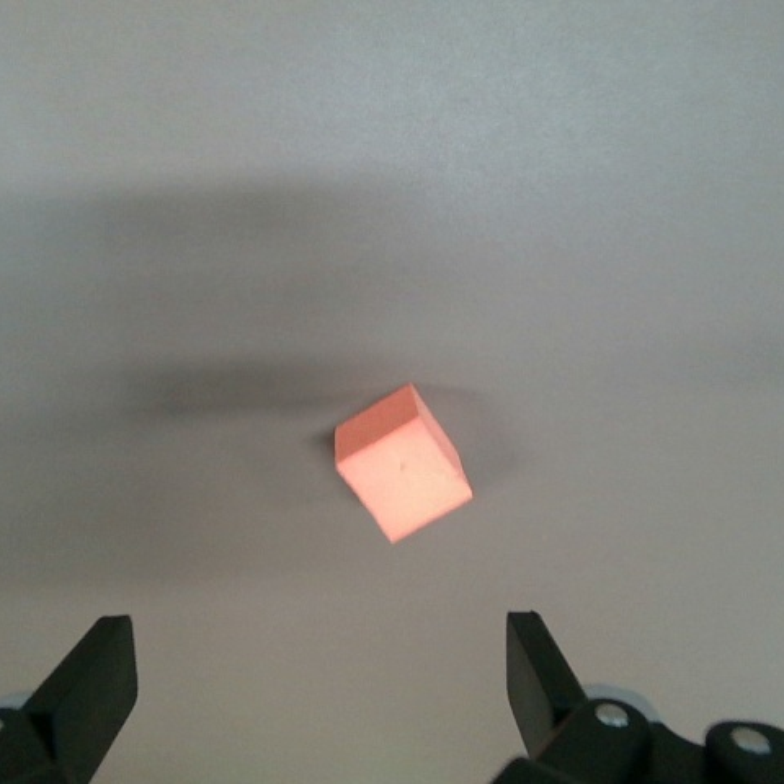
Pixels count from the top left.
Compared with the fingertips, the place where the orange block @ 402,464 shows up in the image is higher.
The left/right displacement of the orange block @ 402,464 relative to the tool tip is 3.6 centimetres to the right.
